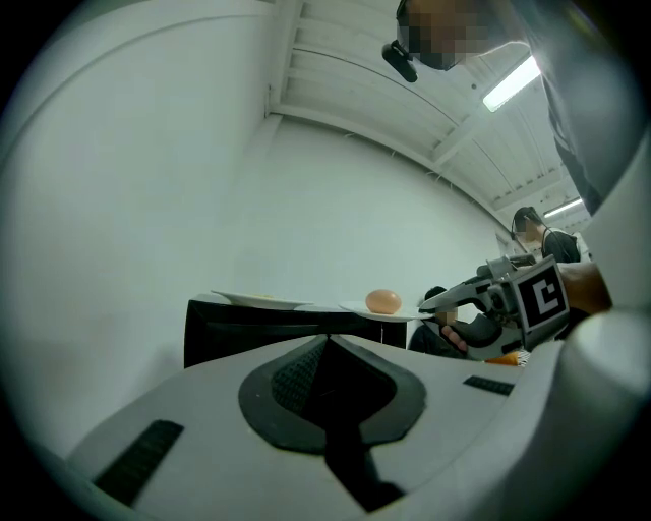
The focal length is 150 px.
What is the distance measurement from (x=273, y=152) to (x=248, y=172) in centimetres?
33.5

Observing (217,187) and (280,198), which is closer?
(217,187)

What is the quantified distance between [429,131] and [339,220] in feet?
5.497

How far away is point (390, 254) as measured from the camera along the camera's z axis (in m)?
1.193

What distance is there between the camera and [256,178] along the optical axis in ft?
3.274

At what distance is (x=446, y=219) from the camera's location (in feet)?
5.076

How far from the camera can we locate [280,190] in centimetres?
105.9

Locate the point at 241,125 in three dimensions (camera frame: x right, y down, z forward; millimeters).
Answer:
(-589, -921, 775)

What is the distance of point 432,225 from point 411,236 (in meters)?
0.411

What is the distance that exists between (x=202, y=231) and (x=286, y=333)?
2.595 feet

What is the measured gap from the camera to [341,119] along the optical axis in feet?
4.112

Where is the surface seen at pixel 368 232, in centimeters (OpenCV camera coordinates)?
(32.9, -21.3, 118.3)

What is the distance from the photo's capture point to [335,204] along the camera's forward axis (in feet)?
3.805

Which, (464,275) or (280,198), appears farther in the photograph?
(464,275)

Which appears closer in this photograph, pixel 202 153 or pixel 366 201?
pixel 202 153

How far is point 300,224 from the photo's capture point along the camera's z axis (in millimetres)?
1044

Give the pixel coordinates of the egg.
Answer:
[382, 301]

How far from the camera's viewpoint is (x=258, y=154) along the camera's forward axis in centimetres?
103.5
